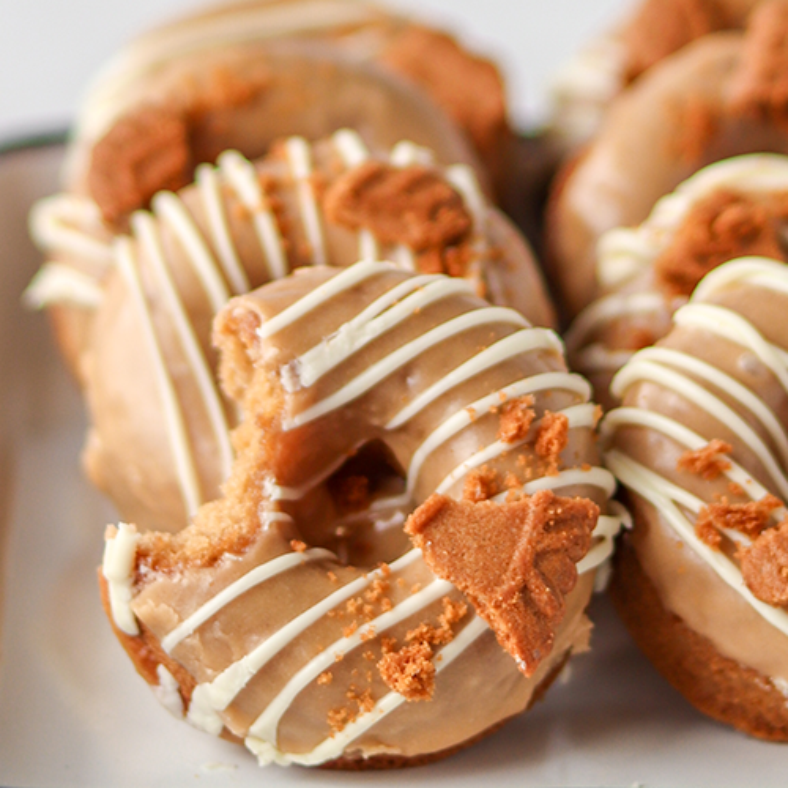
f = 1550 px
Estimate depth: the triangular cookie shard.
~21.6 cm

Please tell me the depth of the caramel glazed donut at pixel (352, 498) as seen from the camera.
~24.2 cm

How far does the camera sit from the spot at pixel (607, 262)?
~29.1 cm

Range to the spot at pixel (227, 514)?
~22.7 cm

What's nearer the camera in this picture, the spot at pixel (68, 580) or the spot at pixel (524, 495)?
the spot at pixel (524, 495)

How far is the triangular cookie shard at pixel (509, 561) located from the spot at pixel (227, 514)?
~4.2 cm

